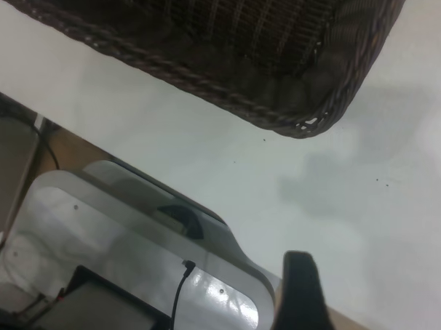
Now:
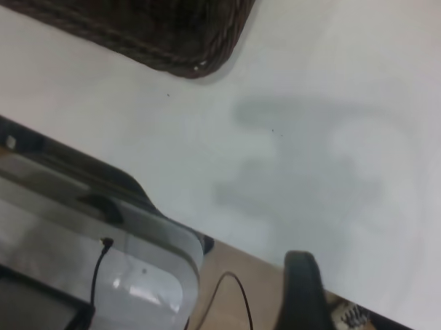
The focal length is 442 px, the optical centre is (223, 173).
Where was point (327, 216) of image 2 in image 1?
[432, 281]
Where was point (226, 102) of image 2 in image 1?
[327, 149]
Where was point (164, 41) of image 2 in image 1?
[269, 92]
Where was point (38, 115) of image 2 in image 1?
[136, 151]
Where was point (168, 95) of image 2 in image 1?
[265, 139]
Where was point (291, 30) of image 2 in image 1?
[407, 77]
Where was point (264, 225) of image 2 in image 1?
[359, 283]
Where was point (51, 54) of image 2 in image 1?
[153, 92]
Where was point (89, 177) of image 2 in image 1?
hidden
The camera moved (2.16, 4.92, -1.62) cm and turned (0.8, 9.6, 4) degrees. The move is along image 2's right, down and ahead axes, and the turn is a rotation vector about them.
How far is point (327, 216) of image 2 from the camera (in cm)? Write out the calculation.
Match in image 1: (432, 281)
Lens distortion: small
Without the rotation = (432, 281) rotated by (-0.8, -9.6, -4) degrees = (354, 269)
Parallax in y = 269 - 216 = 53 px
Pixels from centre = 269 - 173 = 96 px
Depth = (focal length * move down - pixels from centre * move ahead) / parallax = (442 * 4.92 - 96 * (-1.62)) / 53 = (2174.64 - (-155.52)) / 53 = 2330.16 / 53 = 44.0 cm
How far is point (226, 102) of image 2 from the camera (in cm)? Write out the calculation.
Match in image 1: (327, 149)
Lens distortion: small
Without the rotation = (327, 149) rotated by (-0.8, -9.6, -4) degrees = (249, 151)
Parallax in y = 151 - 102 = 49 px
Pixels from centre = 151 - 173 = -22 px
Depth = (focal length * move down - pixels from centre * move ahead) / parallax = (442 * 4.92 - (-22) * (-1.62)) / 49 = (2174.64 - 35.64) / 49 = 2139 / 49 = 43.7 cm
